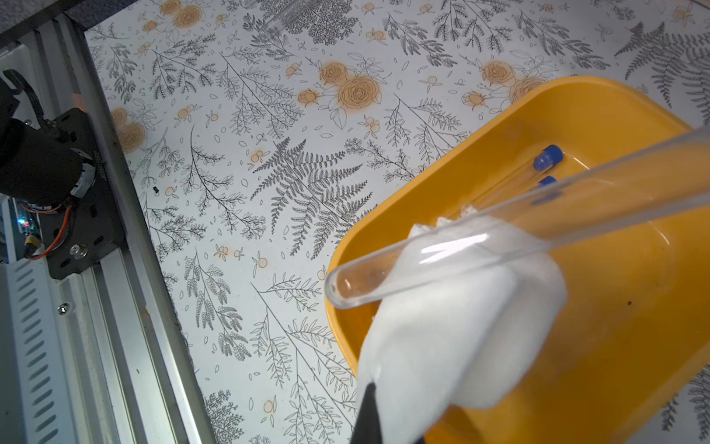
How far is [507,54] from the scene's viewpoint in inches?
11.51

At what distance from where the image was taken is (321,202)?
27.9cm

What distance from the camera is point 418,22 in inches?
13.13

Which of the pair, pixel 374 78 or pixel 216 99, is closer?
pixel 374 78

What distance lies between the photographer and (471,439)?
18.3cm

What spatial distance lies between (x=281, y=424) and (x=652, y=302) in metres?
0.28

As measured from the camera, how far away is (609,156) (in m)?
0.21

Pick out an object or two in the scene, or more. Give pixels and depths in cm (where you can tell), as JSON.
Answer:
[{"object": "folded white cloth", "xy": [448, 339]}, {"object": "yellow tray", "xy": [640, 375], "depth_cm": 14.1}]

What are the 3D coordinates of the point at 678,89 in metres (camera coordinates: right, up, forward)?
(0.290, 0.111, 0.239)

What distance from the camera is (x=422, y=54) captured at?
316mm

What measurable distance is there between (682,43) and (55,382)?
0.63 meters

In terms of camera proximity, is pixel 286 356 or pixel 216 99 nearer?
pixel 286 356

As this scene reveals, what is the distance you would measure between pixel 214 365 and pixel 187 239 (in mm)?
115

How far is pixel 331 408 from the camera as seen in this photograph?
21.5 centimetres

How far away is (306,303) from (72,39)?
517 mm

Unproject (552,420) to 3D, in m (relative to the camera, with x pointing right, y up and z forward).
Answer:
(0.119, -0.111, 0.162)

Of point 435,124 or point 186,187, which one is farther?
point 186,187

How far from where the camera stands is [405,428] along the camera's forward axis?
70mm
